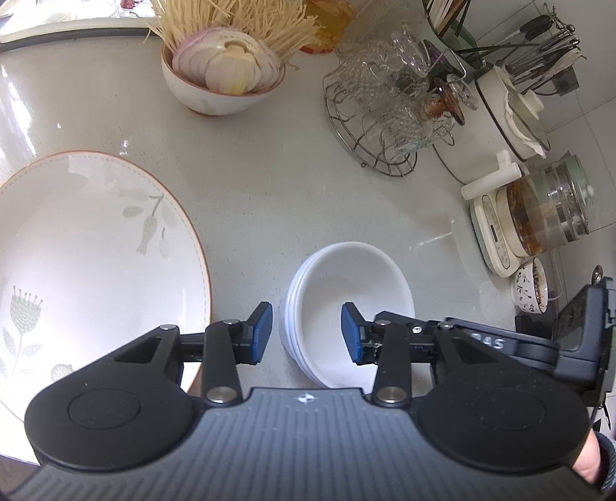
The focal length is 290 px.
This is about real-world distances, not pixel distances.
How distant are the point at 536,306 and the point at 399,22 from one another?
56.4cm

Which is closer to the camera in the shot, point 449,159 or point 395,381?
point 395,381

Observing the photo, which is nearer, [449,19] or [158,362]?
[158,362]

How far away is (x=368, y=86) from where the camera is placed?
27.2 centimetres

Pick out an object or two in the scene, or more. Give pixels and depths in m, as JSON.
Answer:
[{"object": "white pot", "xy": [496, 112], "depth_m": 0.344}, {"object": "small patterned cup", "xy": [533, 285], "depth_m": 0.428}]

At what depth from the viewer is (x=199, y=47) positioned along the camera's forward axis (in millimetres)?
162

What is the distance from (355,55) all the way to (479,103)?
0.778 ft

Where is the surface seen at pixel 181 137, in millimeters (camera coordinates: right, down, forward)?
(-118, -98, 239)

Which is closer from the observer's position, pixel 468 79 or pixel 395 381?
pixel 395 381

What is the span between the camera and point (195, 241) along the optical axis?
0.17 metres

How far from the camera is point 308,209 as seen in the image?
28.8cm

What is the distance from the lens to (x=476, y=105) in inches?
12.36

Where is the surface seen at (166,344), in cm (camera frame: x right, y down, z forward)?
(-4.5, 3.3, 8.0)

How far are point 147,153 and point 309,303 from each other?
19.2 centimetres

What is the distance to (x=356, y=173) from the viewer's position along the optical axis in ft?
1.11

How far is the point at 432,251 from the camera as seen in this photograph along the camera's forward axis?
37.4 cm

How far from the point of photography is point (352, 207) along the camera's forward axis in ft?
1.05

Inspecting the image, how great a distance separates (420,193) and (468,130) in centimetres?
14.9
